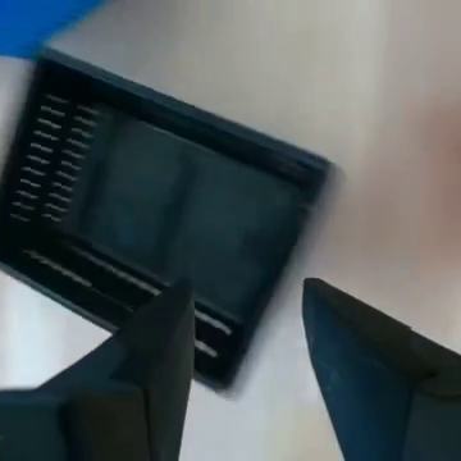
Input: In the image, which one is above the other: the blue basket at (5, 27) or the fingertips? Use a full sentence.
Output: The blue basket at (5, 27) appears above the fingertips in the image.
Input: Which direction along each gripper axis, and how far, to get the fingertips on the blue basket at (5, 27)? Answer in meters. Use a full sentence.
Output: To land the fingertips on the blue basket at (5, 27), translate the gripper 0.124 m to the left, 0.081 m up and 0.154 m forward.
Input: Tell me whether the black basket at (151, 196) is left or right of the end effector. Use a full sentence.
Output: The black basket at (151, 196) is positioned to the gripper's left.
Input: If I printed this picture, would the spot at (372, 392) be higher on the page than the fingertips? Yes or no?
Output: No.
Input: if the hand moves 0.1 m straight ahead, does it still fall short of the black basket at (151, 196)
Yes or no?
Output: Yes.
